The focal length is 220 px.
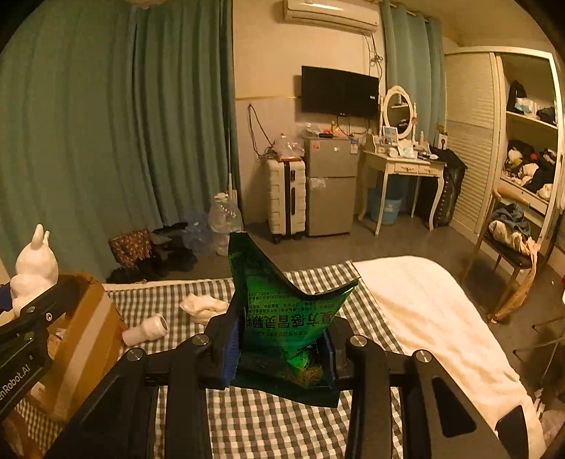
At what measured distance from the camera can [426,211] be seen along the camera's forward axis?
2.039 metres

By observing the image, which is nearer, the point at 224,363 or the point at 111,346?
the point at 224,363

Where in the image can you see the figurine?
(33,268)

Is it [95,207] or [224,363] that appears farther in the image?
[95,207]

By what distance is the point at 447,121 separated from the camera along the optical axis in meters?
1.801

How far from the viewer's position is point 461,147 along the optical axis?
1.718 meters

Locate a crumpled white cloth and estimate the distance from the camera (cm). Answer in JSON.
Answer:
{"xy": [203, 304], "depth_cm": 39.4}

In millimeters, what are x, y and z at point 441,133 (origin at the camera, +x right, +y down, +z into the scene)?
(1753, -1080, 1847)

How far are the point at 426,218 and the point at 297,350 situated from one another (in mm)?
2503

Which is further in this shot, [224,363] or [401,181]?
[401,181]

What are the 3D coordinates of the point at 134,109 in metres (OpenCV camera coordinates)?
(-1.296, -1.084, 1.459)

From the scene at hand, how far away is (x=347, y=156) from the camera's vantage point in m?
1.597

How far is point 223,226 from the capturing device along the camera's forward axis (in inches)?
60.27

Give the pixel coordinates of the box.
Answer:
(87,323)

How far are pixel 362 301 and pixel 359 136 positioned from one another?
1.858m

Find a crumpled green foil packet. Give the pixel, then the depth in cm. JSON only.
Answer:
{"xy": [290, 312], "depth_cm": 8.4}

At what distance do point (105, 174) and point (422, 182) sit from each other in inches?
113.20

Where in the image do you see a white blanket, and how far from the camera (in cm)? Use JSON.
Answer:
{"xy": [425, 304], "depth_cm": 40.7}

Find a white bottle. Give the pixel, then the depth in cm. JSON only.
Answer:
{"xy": [146, 327], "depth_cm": 33.3}

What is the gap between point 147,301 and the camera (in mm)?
428

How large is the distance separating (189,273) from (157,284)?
3.444 feet

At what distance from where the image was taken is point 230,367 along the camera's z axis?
0.214 feet

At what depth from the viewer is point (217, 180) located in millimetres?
1971
